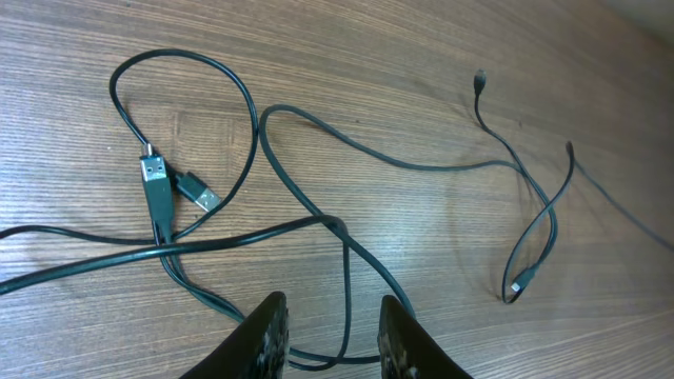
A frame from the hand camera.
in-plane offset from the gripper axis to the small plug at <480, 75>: right: 0.161 meters, up: 0.021 meters
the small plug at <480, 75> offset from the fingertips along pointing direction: 0.330 meters
